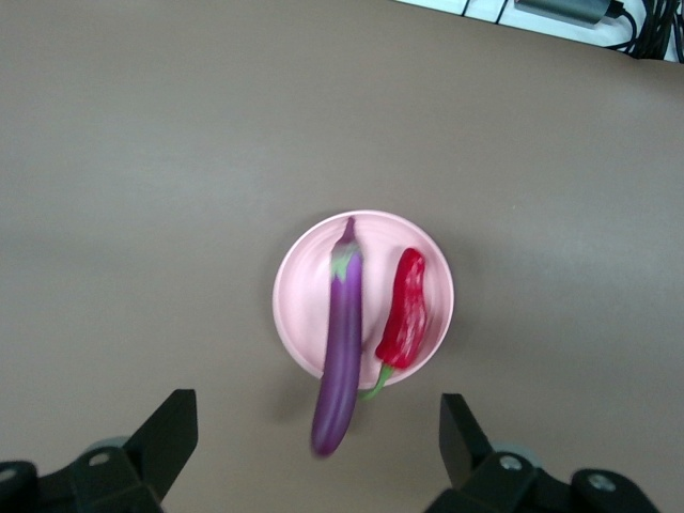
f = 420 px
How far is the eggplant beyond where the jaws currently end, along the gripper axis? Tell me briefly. 27.4 cm ahead.
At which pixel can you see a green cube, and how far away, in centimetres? The camera can't see the green cube from here.
